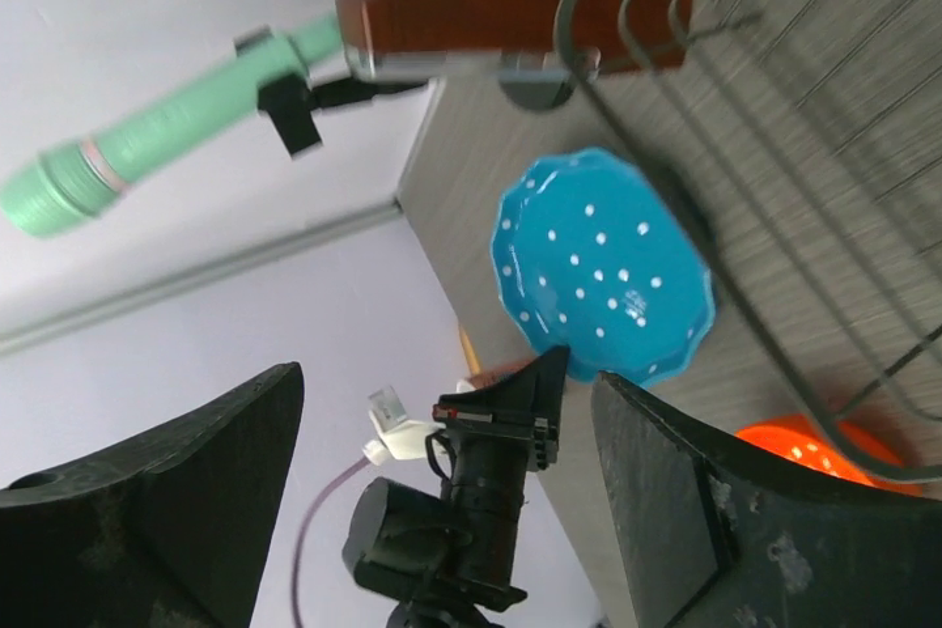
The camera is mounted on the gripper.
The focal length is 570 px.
Input: Which side edge, right or left, would the orange bowl at <784, 435> leave the frame through if it took the shortest horizontal path out?
Output: right
Input: After turning this image 90 degrees to the right, is the orange bowl at <784, 435> in the bottom or top half?
Output: bottom
